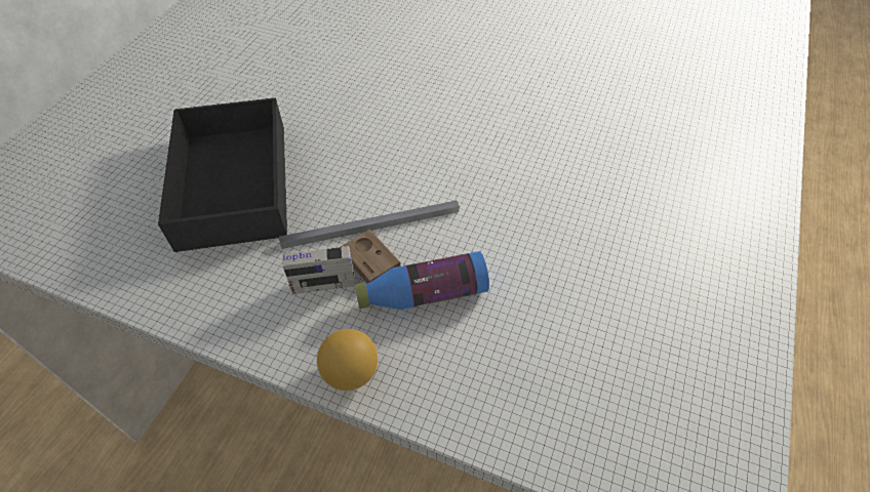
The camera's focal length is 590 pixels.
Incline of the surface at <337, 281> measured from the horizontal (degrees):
90
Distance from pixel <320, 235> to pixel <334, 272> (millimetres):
86
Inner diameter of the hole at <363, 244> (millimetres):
23
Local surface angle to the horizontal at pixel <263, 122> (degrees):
90
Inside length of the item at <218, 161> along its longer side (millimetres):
212
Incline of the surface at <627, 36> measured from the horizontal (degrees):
0
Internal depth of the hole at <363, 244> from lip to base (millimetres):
6
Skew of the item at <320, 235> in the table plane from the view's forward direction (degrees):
75
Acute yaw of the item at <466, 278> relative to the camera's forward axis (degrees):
77
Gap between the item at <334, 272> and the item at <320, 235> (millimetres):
57
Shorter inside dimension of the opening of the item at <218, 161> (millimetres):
137
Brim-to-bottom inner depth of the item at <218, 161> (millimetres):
53
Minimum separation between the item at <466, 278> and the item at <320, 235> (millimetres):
93
